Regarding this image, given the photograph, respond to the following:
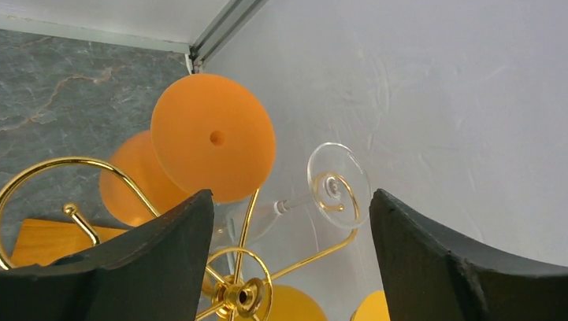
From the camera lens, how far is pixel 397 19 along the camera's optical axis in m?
0.34

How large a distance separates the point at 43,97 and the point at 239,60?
0.917ft

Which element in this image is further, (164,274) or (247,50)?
(247,50)

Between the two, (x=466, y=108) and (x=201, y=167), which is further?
(x=466, y=108)

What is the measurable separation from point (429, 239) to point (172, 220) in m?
0.07

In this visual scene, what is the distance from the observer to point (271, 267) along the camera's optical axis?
53.6 centimetres

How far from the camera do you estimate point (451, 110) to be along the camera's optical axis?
0.31 m

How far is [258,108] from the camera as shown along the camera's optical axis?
213 mm

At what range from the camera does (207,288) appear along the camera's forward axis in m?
0.20

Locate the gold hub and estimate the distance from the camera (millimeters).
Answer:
(239,293), 200 millimeters

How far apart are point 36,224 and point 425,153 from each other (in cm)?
43.7

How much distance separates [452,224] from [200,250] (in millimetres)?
270

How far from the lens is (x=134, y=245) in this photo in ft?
0.29

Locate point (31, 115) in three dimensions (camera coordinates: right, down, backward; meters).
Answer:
(-0.320, -0.057, -0.438)

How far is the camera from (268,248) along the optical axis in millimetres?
533

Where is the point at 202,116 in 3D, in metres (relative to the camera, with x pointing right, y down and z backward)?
(-0.045, -0.025, -0.189)

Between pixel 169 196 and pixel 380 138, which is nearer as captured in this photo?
pixel 169 196

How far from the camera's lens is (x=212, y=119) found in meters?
0.19

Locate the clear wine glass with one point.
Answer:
(333, 175)
